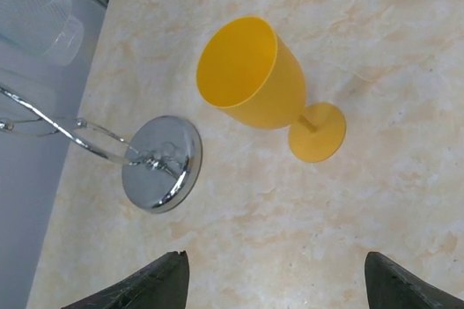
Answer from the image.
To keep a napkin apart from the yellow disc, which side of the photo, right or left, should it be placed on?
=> Left.
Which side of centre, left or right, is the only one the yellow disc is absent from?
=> Left.
